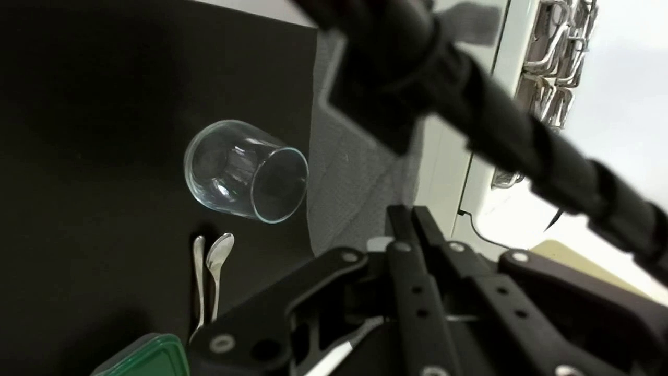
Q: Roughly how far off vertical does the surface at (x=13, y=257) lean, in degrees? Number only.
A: 90
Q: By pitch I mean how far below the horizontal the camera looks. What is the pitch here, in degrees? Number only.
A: 33
